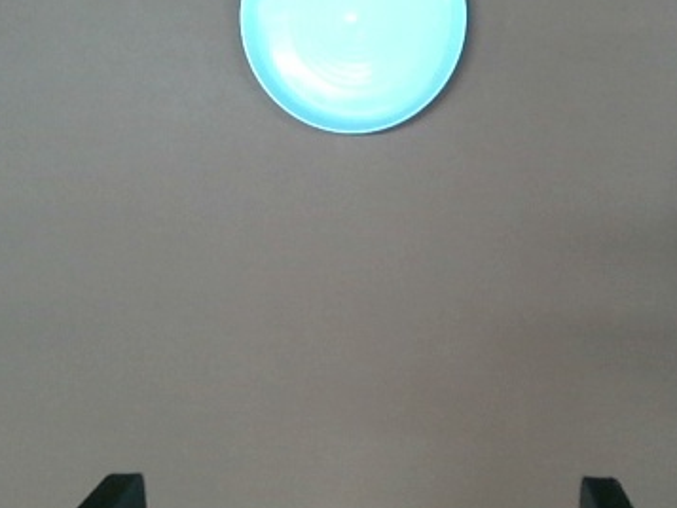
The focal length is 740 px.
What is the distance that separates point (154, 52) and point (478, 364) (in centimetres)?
38.9

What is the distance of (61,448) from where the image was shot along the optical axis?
71.7 cm

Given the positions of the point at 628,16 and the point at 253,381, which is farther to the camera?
the point at 253,381

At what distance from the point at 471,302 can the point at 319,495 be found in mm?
229

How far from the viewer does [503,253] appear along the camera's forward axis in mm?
620

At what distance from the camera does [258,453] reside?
68.6 centimetres

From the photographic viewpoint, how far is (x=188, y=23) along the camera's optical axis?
63.3 centimetres

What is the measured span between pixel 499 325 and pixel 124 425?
358mm

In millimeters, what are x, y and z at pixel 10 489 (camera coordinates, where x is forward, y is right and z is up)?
(732, -310, -225)

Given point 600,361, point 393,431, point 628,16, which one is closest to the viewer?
point 628,16

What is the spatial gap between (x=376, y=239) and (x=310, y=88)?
0.14 m

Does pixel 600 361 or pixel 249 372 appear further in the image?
pixel 249 372

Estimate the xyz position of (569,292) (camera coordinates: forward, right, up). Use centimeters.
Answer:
(61.6, 19.9, -3.3)

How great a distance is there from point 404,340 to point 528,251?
0.13 meters

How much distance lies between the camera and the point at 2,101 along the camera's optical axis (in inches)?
26.41

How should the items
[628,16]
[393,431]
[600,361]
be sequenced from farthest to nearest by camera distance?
[393,431], [600,361], [628,16]

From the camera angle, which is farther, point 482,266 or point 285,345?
point 285,345

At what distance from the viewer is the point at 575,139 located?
59.5 cm

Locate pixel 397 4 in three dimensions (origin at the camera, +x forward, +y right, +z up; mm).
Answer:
(594, 49, 204)

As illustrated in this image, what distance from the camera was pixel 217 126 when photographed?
2.110ft

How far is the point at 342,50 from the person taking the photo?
23.97 inches

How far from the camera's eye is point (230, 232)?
65.6 cm

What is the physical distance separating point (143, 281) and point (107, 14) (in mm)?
233
